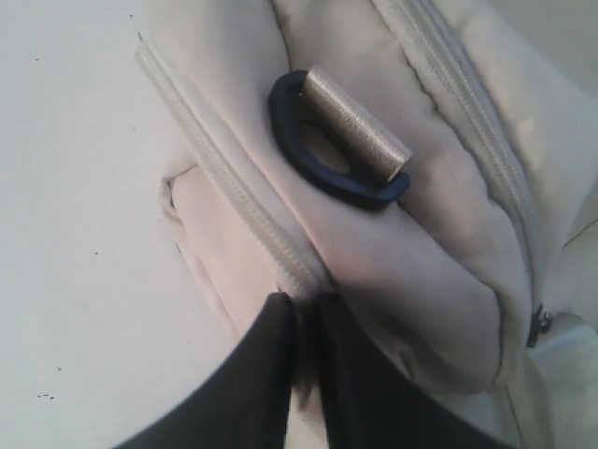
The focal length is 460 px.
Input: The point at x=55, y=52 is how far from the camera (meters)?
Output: ~0.313 m
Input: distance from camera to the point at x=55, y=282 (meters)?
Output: ~0.286 m
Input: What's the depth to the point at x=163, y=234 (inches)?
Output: ~12.0 in
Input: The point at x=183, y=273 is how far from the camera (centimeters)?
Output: ~30.2 cm
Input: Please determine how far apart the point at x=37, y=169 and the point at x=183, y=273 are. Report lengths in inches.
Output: ~4.5 in
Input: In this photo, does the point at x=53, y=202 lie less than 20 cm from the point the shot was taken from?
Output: No
